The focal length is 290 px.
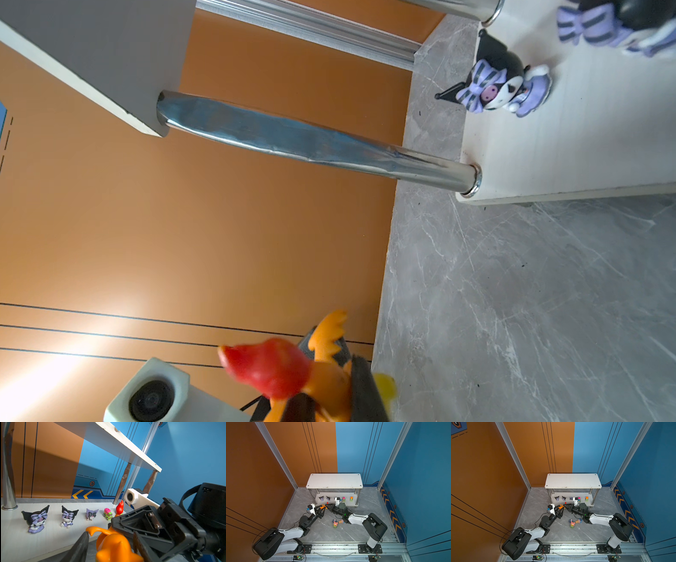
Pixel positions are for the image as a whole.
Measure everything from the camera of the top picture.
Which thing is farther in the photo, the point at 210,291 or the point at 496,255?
the point at 210,291

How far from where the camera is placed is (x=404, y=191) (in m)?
0.573

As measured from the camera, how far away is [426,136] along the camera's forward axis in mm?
519

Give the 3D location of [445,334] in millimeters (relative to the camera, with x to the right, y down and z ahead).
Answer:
(138, 148, 375)

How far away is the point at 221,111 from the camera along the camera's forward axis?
0.224m

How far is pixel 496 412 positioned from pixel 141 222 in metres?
0.621

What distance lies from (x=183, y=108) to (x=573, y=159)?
26.6cm

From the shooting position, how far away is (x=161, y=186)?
0.566 metres

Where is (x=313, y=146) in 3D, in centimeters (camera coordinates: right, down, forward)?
(-2.1, -5.0, 23.8)

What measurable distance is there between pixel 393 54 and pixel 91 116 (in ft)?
2.084

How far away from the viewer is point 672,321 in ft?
0.565

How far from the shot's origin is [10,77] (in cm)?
52.0

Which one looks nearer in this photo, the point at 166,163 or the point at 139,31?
the point at 139,31

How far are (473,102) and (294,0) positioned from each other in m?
0.554

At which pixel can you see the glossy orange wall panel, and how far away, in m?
(38, 388), 0.512 m

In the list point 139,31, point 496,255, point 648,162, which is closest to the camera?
point 648,162

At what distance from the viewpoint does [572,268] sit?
23.2cm

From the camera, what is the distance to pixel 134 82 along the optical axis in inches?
6.91
